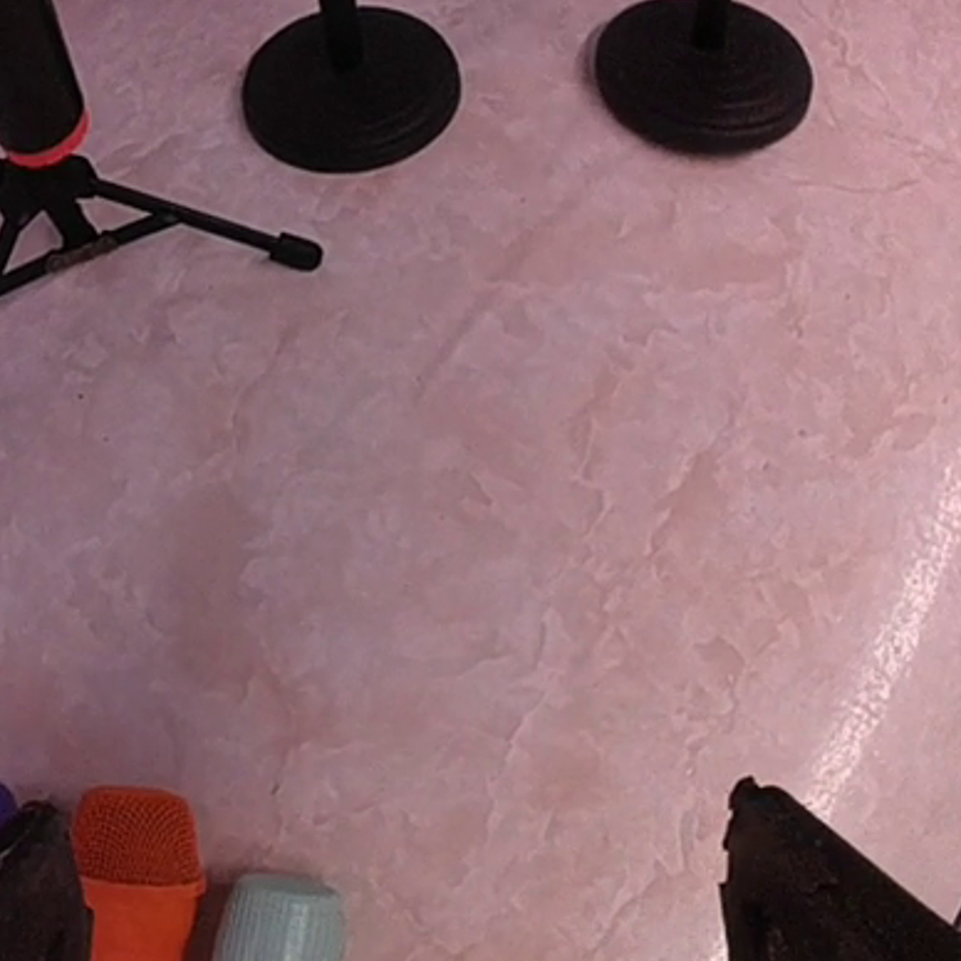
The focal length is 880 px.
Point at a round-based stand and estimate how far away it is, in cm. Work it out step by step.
Pixel: (330, 122)
Opposite edges: (243, 106), (459, 76)
Size in pixels = √((459 - 243)² + (106 - 76)²) = 218 px
Physical size ≈ 10.8 cm
Distance = focal length · physical size / size in pixels = 880 · 10.8 / 218 = 43.6 cm
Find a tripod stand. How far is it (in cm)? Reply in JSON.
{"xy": [23, 191], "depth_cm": 32.5}
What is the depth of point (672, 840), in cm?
27.5
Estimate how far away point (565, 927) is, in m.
0.27
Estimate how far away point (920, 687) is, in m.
0.29
